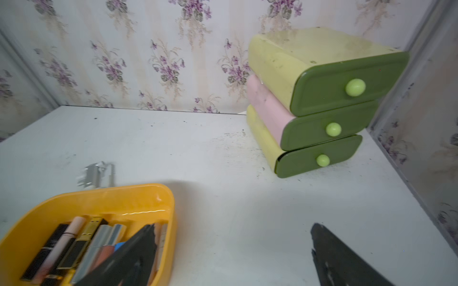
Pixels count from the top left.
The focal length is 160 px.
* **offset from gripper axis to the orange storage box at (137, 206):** left by 18.3 centimeters, then down by 15.5 centimeters
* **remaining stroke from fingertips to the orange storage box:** 16.3 centimeters
